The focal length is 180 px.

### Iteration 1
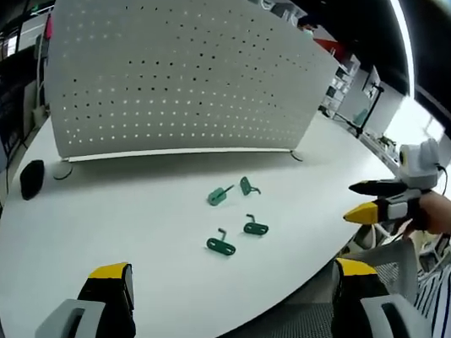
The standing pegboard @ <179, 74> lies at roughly 29.6 centimetres from the camera.
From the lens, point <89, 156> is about 30.8 centimetres away.
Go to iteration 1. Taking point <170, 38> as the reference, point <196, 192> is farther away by 10.2 centimetres.
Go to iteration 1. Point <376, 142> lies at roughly 241.1 centimetres from the camera.

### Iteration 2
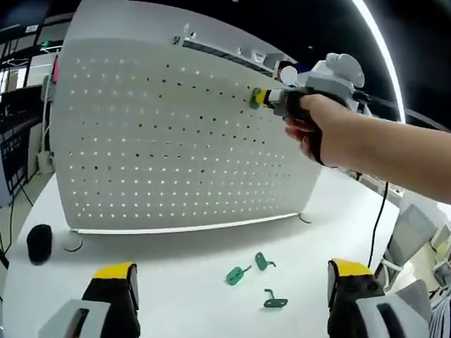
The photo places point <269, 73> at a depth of 253.9 centimetres.
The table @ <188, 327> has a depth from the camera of 18.3 centimetres.

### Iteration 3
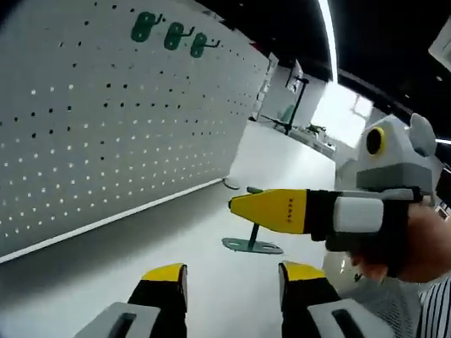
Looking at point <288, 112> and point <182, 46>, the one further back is point <288, 112>.
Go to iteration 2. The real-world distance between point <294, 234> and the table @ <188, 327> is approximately 39.7 centimetres.
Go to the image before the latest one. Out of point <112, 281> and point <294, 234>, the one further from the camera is point <294, 234>.

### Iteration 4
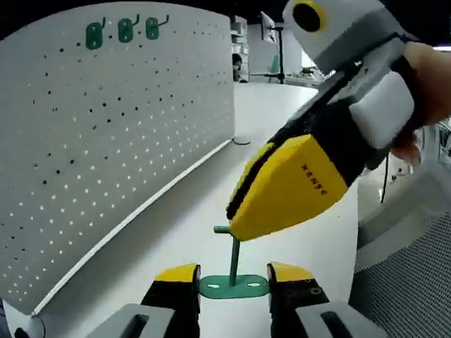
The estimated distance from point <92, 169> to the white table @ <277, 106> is 86.2 centimetres.
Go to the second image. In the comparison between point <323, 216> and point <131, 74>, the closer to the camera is point <131, 74>.
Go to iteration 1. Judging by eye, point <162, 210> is 28.5 centimetres from the camera.
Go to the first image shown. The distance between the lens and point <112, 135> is 31.3 centimetres.
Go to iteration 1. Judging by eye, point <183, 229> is 27.0 centimetres from the camera.
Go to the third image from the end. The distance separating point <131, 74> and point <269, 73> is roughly 284.4 centimetres.
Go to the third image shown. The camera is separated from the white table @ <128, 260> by 22.2 centimetres.
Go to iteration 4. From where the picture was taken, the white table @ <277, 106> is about 86.3 centimetres away.
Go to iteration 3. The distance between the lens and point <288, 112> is 200.8 centimetres.
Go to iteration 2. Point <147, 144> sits 28.4 centimetres from the camera.
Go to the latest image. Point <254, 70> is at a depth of 441.4 centimetres.
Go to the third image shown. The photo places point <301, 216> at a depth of 9.3 centimetres.
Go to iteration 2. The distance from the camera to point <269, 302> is 23.7 centimetres.
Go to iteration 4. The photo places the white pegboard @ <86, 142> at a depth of 19.4 centimetres.
